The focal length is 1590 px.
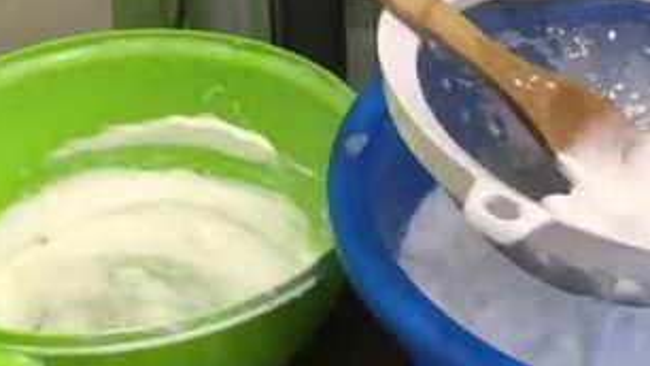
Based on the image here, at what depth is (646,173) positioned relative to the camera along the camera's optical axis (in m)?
0.57

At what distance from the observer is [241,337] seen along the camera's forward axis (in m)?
0.59

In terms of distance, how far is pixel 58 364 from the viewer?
1.90 ft

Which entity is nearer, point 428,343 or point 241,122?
point 428,343

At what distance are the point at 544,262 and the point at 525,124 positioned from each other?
0.23ft

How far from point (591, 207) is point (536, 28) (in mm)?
130

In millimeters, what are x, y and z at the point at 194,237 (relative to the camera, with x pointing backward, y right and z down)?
(-719, -57, 24)

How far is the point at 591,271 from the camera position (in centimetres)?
51

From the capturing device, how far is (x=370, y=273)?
53cm

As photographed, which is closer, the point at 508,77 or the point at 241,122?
the point at 508,77

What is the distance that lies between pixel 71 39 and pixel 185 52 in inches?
2.0

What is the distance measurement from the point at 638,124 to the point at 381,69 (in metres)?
0.11

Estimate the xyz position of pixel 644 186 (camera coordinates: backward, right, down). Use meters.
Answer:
(-0.56, 0.11, 0.00)

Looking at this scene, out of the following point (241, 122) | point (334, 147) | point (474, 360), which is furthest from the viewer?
point (241, 122)

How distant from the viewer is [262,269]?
69cm

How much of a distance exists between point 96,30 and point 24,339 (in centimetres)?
31

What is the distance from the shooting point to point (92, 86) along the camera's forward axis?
2.44 ft

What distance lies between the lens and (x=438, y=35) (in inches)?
22.2

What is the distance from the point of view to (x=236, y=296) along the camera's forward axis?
672 mm

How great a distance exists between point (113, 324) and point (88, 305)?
0.8 inches

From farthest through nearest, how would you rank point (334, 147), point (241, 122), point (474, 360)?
1. point (241, 122)
2. point (334, 147)
3. point (474, 360)

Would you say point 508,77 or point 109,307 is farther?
point 109,307

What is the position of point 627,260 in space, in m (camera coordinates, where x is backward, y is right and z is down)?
(-0.48, 0.09, 0.02)
